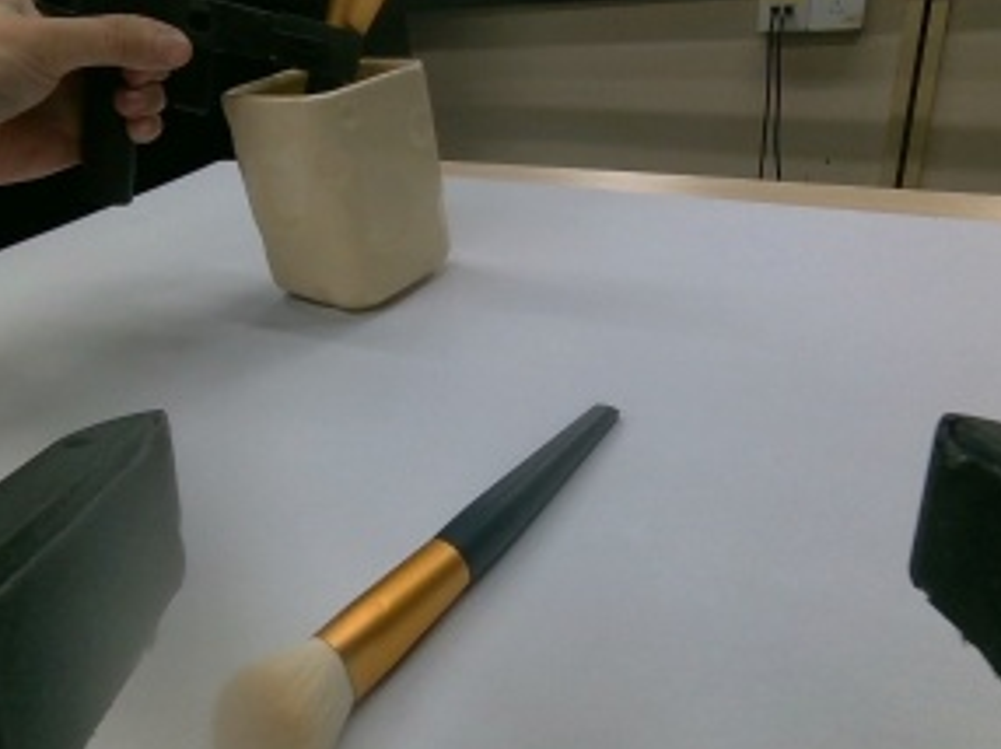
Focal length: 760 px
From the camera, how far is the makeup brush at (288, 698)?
17.0cm
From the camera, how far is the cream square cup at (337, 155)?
34.5cm
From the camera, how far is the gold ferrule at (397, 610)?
19.9cm
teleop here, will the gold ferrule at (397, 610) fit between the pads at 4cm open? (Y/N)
Y
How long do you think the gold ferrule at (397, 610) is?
4.3cm
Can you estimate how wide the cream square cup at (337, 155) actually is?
9.7cm
